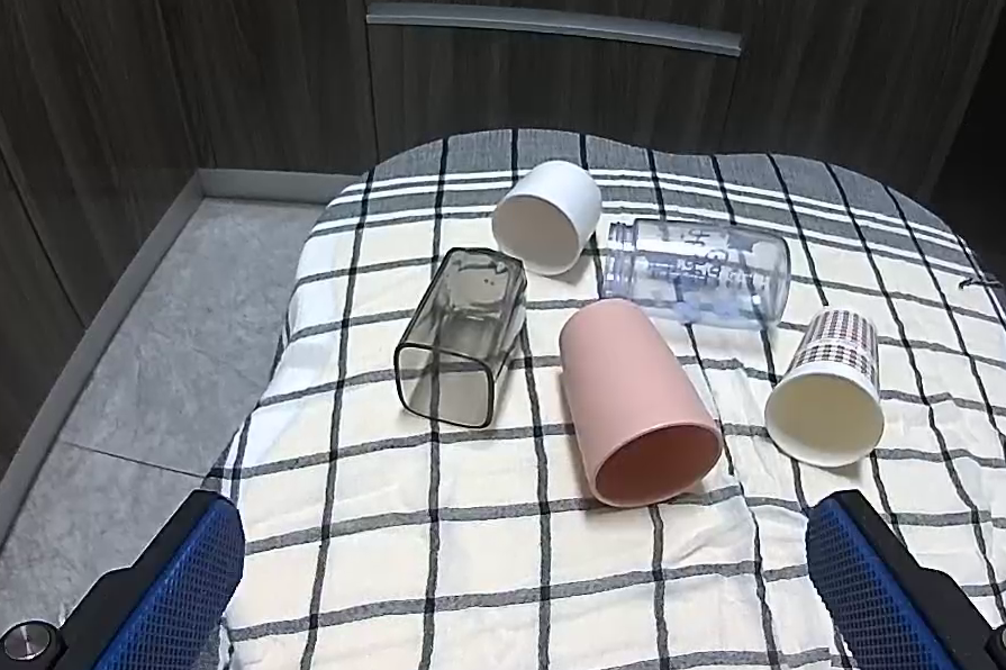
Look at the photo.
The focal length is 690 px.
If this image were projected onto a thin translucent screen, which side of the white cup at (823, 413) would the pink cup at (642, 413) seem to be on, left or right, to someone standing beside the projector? left
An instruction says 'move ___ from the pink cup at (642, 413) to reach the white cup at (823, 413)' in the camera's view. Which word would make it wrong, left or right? left
